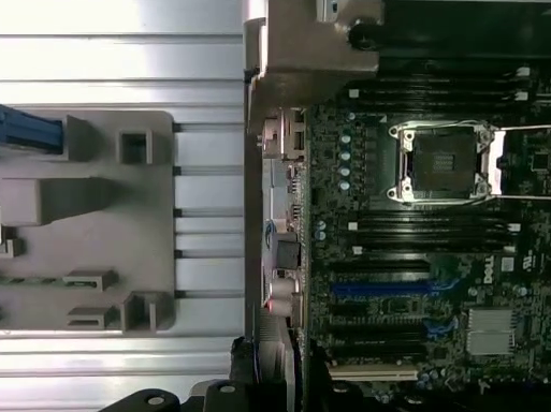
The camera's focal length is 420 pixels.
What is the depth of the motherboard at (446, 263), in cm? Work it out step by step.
Real size ≈ 30.2 cm
Opposite edges: (444, 389), (450, 67)
Size in pixels = √((450 − 444)² + (389 − 67)²) = 322 px
Depth = focal length × real size ÷ size in pixels = 420 × 30.2 ÷ 322 = 39.4 cm
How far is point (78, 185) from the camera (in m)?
0.333
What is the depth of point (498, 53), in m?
0.356
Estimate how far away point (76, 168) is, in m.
0.389
